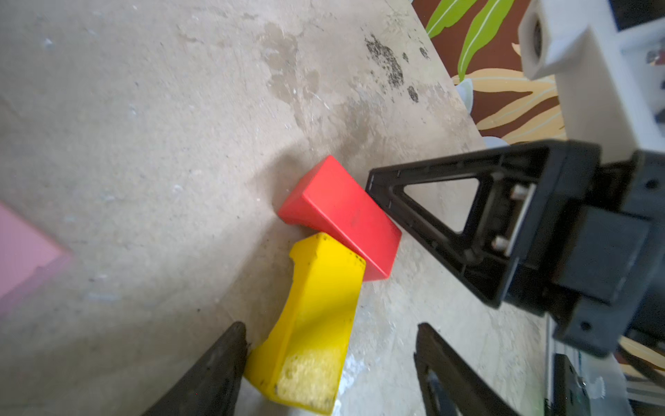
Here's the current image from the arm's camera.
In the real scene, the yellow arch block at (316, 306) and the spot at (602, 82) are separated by 0.144 meters, point to point.
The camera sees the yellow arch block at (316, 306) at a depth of 0.094 meters.
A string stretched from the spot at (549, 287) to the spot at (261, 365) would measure 0.118 meters.
